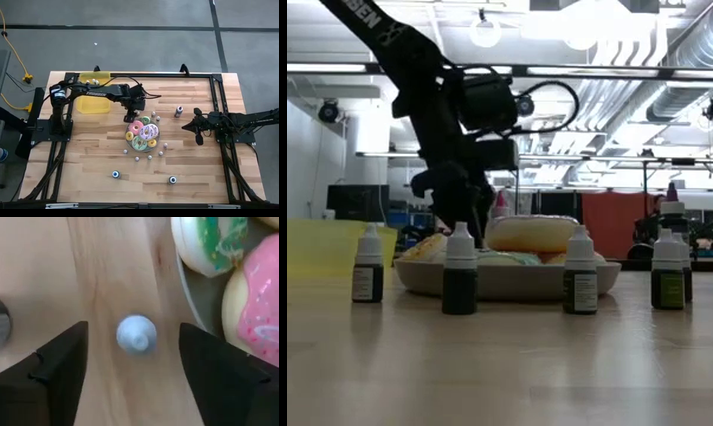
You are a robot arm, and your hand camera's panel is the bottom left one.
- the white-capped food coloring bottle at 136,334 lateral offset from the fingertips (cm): left 0.2
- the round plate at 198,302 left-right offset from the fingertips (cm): right 2.8
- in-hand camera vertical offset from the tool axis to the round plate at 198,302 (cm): up 1.3
